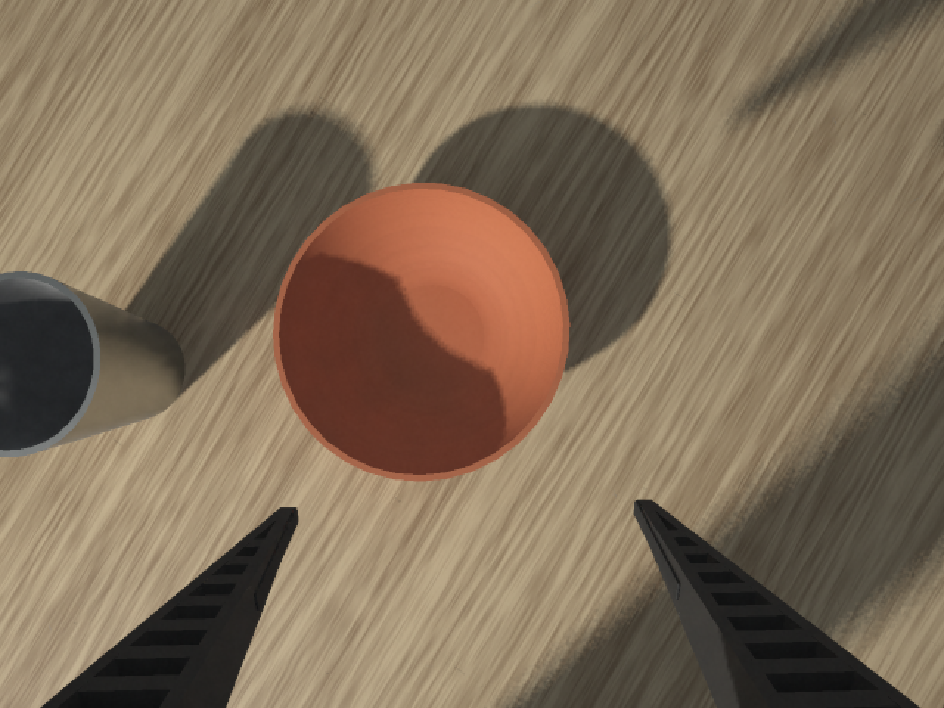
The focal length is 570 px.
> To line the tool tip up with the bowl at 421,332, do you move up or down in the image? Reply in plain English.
In my own camera frame, to point at the bowl I have to go up.
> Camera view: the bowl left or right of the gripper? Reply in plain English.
Aligning the TCP with the bowl requires a shift to the left.
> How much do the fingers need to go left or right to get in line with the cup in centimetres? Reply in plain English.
The horizontal offset in the image from the tool tip to the cup is 21.5 cm to the left.
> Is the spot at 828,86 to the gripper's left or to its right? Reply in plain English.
To line up with the spot at 828,86, the gripper must shift right.
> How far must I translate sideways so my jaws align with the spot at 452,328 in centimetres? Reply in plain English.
The arm's lateral step to align the jaws with the spot at 452,328 is 0.6 cm to the left.
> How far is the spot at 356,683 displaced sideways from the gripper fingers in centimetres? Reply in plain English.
Compared with the fingertips, the spot at 356,683 sits off to the side by 5.8 cm to the left.
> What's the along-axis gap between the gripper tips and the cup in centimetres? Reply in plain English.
Along the tool axis, the cup sits beyond the tool tip by 14.3 cm.
